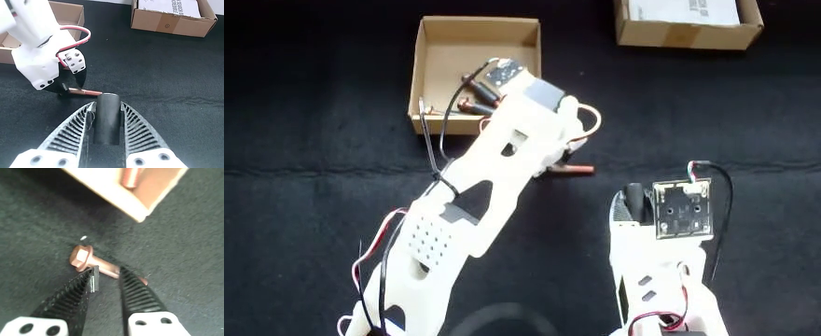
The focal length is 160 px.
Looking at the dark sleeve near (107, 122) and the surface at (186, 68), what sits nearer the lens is the dark sleeve near (107, 122).
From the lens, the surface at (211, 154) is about 23.4 centimeters away.
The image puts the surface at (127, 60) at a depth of 32.7 centimeters.
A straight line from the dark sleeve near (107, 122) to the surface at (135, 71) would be 20.4 centimeters long.
